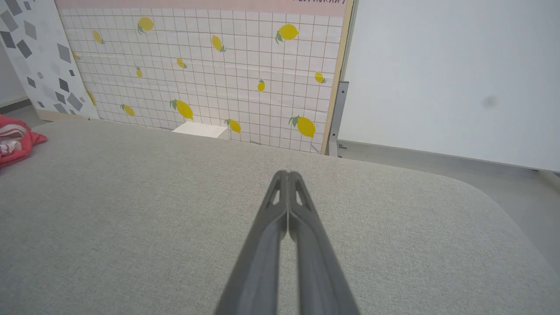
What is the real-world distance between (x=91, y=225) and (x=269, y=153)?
0.296 metres

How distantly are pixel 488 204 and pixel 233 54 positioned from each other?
2.922ft

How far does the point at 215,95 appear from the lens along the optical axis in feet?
3.198

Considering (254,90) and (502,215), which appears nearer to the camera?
(502,215)

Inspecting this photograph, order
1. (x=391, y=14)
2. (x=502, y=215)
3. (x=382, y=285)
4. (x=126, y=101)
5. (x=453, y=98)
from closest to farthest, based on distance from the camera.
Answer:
(x=382, y=285)
(x=502, y=215)
(x=391, y=14)
(x=453, y=98)
(x=126, y=101)

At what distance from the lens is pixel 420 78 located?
921 mm

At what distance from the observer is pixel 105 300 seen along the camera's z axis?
197 millimetres

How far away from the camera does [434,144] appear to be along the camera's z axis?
105.3cm

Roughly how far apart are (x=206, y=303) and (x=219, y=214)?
0.108m

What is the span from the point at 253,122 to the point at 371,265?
844mm

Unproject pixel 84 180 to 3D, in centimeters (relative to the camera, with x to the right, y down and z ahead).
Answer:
(-30.4, 3.7, 32.9)

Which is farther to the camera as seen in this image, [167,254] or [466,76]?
[466,76]

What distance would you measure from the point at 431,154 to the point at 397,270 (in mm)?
1076

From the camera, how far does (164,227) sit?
0.869 feet

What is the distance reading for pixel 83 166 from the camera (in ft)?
1.186

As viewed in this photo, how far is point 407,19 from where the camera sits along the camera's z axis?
825 millimetres

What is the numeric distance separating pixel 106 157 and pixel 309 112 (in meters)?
0.717

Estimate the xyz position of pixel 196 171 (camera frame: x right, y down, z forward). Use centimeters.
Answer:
(-13.9, 2.6, 36.5)

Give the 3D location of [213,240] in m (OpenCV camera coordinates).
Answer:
(-0.077, 0.099, 0.255)

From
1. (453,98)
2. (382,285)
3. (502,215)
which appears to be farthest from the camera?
(453,98)

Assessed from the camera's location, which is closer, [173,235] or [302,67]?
[173,235]

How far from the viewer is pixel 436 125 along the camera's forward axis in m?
1.005

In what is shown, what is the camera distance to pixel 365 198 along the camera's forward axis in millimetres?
333
